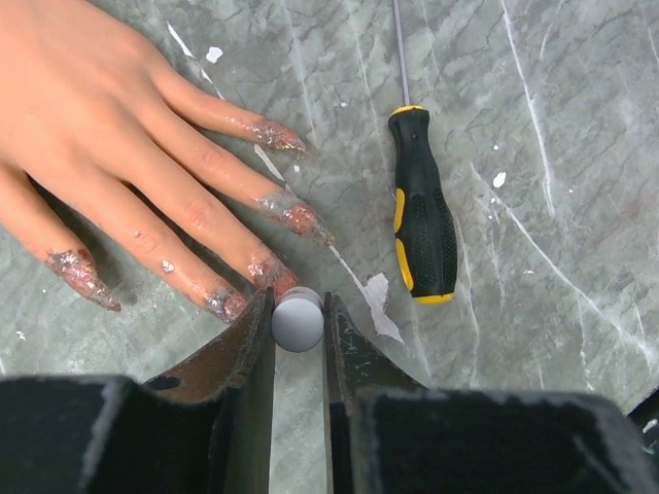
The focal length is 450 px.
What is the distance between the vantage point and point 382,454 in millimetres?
33

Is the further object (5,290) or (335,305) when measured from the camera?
(5,290)

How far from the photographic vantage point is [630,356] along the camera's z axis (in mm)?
223

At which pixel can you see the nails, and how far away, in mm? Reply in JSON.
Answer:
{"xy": [226, 303], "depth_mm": 164}

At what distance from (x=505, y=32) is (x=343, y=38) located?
8.0cm

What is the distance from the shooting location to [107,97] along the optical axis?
15.6 centimetres

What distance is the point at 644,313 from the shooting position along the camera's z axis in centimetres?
22.4

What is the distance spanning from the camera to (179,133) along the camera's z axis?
171 millimetres

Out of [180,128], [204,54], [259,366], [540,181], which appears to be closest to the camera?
[259,366]

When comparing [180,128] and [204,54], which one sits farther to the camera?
[204,54]

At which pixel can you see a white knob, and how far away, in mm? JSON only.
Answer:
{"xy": [298, 322], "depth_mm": 127}

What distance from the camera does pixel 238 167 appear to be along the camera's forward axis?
177 mm

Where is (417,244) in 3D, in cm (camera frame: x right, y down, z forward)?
(3.6, -0.1, 18.3)

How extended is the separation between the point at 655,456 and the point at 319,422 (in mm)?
173

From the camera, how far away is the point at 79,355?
0.181 m

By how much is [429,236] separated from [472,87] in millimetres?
81

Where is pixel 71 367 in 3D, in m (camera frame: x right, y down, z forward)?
(-0.107, 0.050, 0.181)

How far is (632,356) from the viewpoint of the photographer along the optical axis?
0.223 meters

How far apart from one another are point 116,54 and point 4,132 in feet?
0.156
